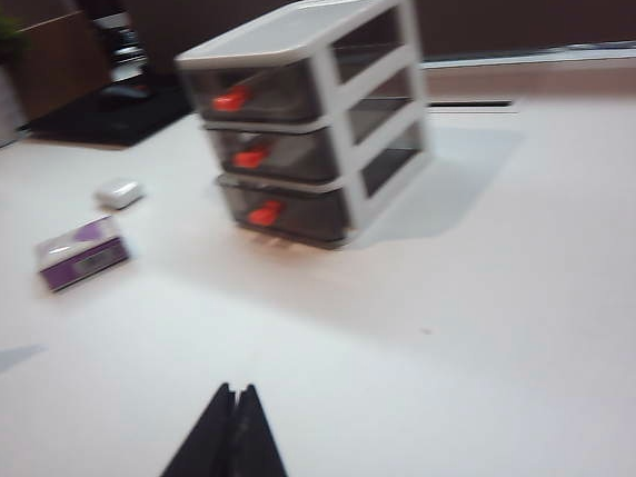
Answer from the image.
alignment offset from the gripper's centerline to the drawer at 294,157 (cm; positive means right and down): (0.9, 8.2)
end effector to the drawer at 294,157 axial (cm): 27.7
